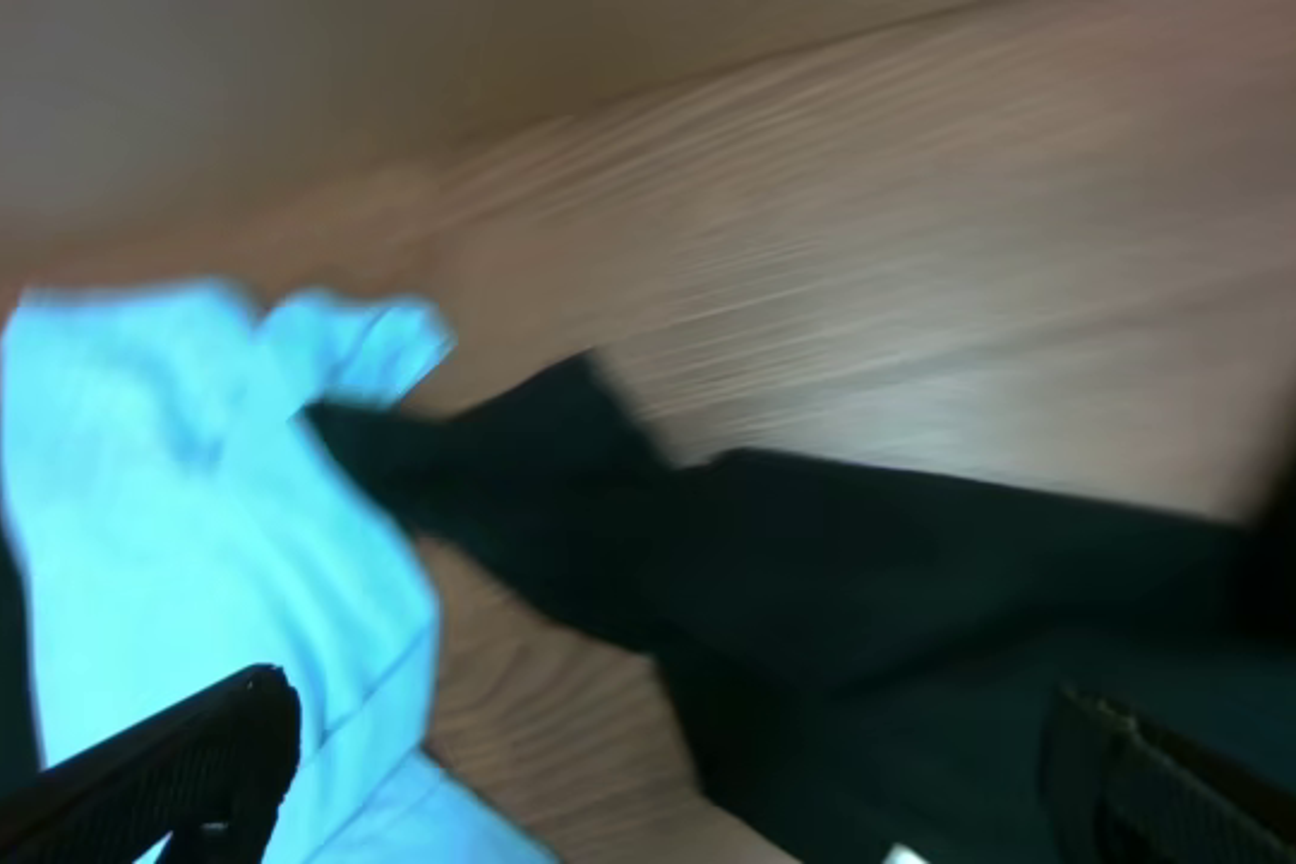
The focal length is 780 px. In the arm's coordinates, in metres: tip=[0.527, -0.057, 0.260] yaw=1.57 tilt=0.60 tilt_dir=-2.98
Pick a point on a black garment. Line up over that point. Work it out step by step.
Black garment: pixel (865, 608)
Going straight down, the gripper lands at: (732, 586)
Offset right in the image ≈ 0.059 m
Offset up in the image ≈ -0.008 m
Image right, in the arm's axes = (cos(yaw), sin(yaw)) = (cos(1.57), sin(1.57)) = (0.001, 1.000)
Image up, in the arm's axes = (-sin(yaw), cos(yaw)) = (-1.000, 0.001)
Move = offset right · image right + offset up · image up = 0.059 · (0.001, 1.000) + (-0.008) · (-1.000, 0.001) = (0.008, 0.059) m
New position = tip + move = (0.527, -0.057) + (0.008, 0.059) = (0.535, 0.002) m
Distance to move = √(0.008² + 0.059²) = 0.060 m
Already lined up (within 0.02 m)? 0.060 ≥ 0.02, so no
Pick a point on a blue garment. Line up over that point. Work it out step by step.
Blue garment: pixel (214, 562)
Going straight down, the gripper lands at: (732, 586)
Offset right in the image ≈ -0.244 m
Offset up in the image ≈ 0.007 m
Image right, in the arm's axes = (cos(yaw), sin(yaw)) = (cos(1.57), sin(1.57)) = (0.001, 1.000)
Image up, in the arm's axes = (-sin(yaw), cos(yaw)) = (-1.000, 0.001)
Move = offset right · image right + offset up · image up = -0.244 · (0.001, 1.000) + 0.007 · (-1.000, 0.001) = (-0.007, -0.244) m
New position = tip + move = (0.527, -0.057) + (-0.007, -0.244) = (0.520, -0.301) m
Distance to move = √((-0.007)² + (-0.244)²) = 0.244 m
Already lined up (within 0.02 m)? 0.244 ≥ 0.02, so no
